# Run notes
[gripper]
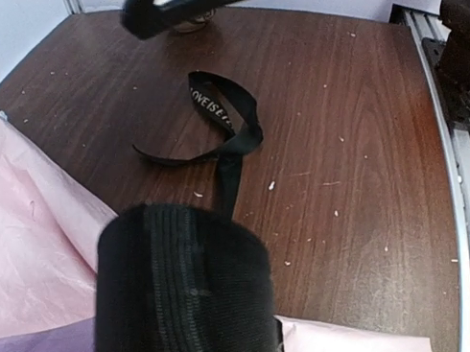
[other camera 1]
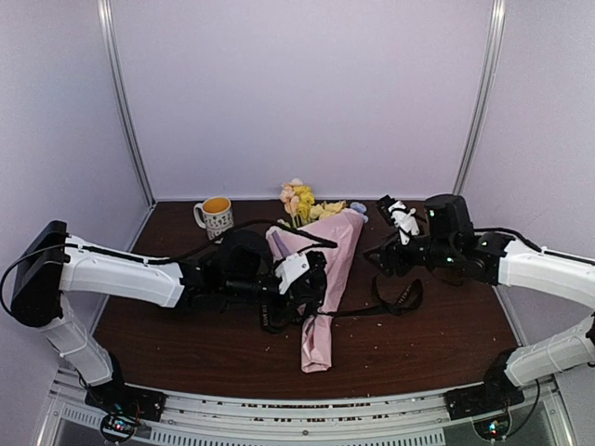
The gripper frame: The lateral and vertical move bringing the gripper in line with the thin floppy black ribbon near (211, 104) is 29 mm left and 5 mm up.
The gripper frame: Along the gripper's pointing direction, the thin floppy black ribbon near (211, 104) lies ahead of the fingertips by 287 mm.
